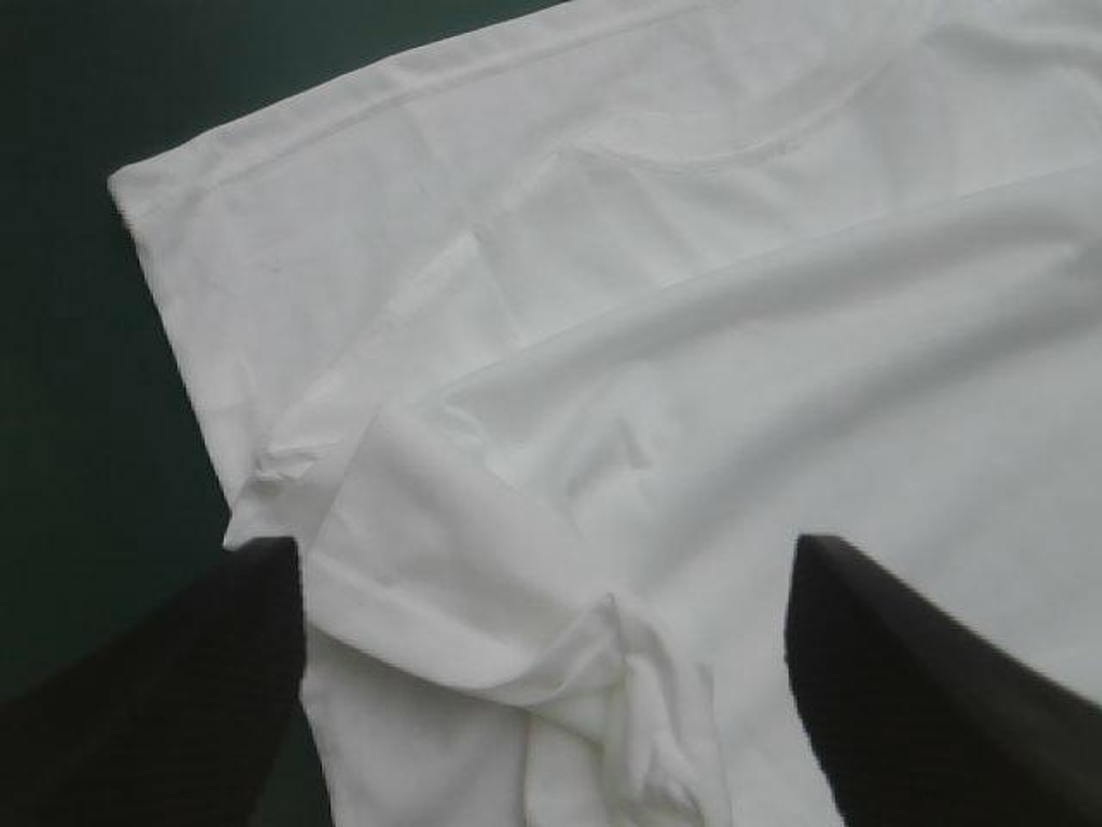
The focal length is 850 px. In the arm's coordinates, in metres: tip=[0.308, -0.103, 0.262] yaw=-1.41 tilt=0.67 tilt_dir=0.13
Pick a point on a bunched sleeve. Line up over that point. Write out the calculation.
Bunched sleeve: pixel (586, 662)
Where the gripper would land: (542, 624)
Offset right in the picture ≈ 0.015 m
Offset up in the picture ≈ -0.014 m
Picture right, in the arm's axes = (cos(yaw), sin(yaw)) = (cos(-1.41), sin(-1.41)) = (0.160, -0.987)
Picture up, in the arm's axes = (-sin(yaw), cos(yaw)) = (0.987, 0.160)
Move = offset right * picture right + offset up * picture up = 0.015 * (0.160, -0.987) + (-0.014) * (0.987, 0.160) = (-0.011, -0.017) m
New position = tip + move = (0.308, -0.103) + (-0.011, -0.017) = (0.297, -0.120) m
Distance to move = sqrt((-0.011)^2 + (-0.017)^2) = 0.02025 m
Already lined up (within 0.02 m)? 0.02025 >= 0.02, so no
